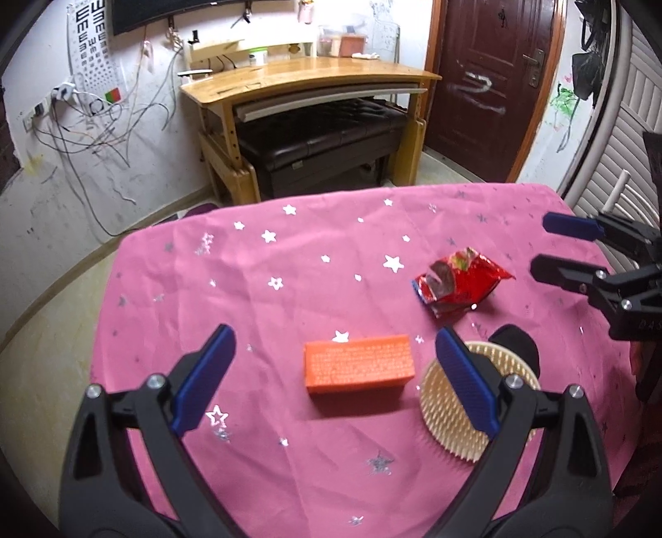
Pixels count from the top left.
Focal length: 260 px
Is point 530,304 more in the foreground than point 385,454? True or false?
False

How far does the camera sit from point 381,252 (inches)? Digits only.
7.6

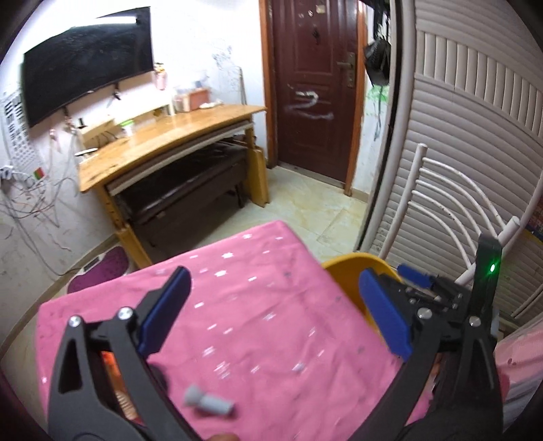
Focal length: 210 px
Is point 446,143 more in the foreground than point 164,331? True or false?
False

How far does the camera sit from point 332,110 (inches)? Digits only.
57.0

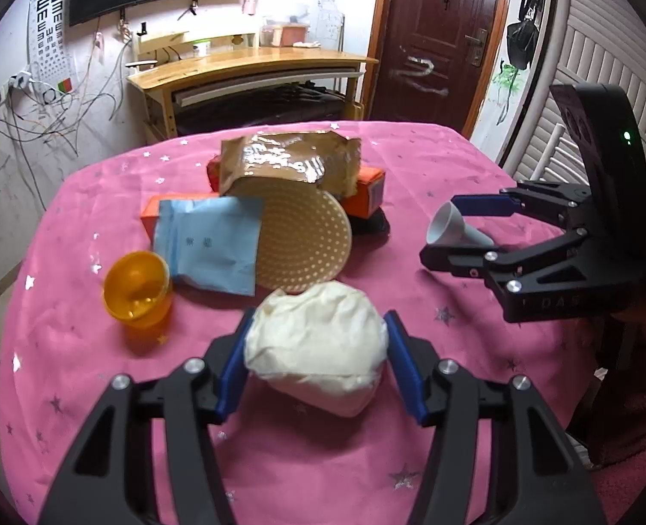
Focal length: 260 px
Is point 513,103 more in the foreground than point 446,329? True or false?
False

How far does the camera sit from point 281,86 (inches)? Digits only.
51.0

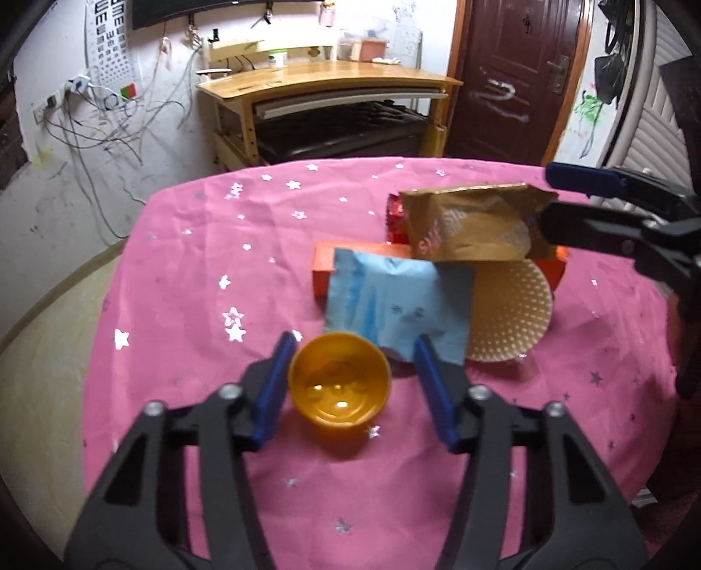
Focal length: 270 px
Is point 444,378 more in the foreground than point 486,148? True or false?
True

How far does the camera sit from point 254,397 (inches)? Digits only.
3.0

